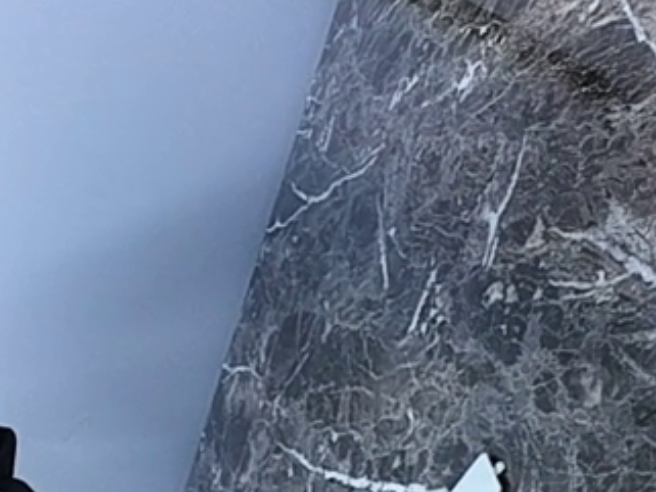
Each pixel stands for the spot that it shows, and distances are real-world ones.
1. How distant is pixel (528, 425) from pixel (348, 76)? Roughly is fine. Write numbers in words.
Forty-seven centimetres.
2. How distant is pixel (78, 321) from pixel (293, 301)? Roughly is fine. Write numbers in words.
Thirty centimetres.
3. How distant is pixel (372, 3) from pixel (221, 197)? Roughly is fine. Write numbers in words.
Twenty-nine centimetres.
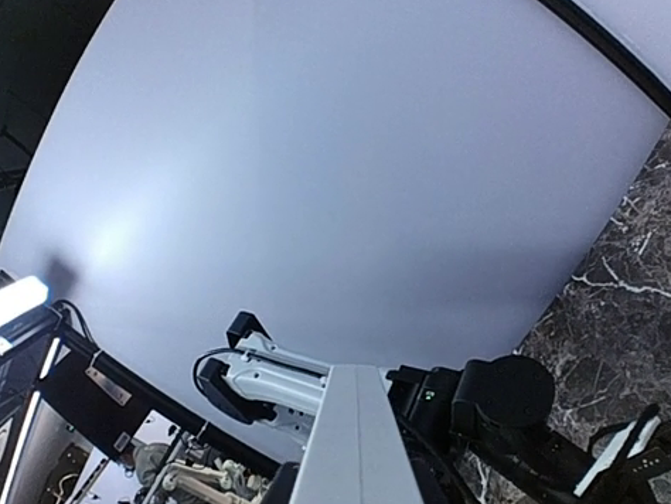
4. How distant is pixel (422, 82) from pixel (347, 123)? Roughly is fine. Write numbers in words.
Fourteen centimetres.
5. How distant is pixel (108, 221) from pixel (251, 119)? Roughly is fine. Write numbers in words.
Thirty-two centimetres.
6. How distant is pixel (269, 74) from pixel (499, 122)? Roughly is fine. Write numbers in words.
Thirty-eight centimetres.
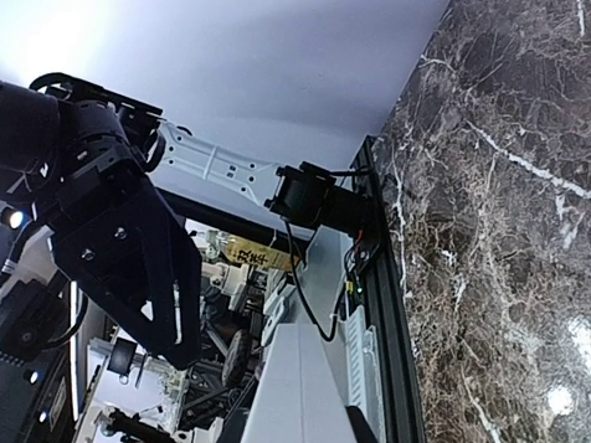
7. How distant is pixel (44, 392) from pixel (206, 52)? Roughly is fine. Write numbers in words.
Six hundred centimetres.
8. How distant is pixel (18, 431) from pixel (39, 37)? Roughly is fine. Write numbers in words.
Five hundred sixty-one centimetres.
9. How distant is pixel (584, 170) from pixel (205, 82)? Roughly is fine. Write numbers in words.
Sixty-five centimetres.
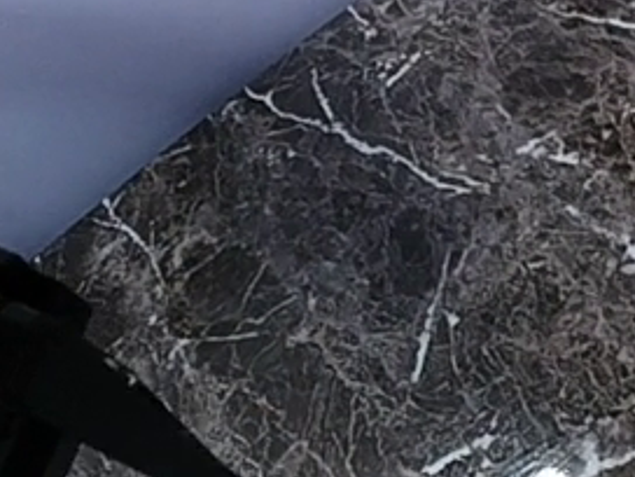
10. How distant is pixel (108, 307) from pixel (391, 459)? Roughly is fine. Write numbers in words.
Twenty-nine centimetres.
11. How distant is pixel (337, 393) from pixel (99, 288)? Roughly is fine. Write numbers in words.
Twenty-six centimetres.
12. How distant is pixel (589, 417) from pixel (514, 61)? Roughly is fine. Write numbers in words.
Twenty-eight centimetres.
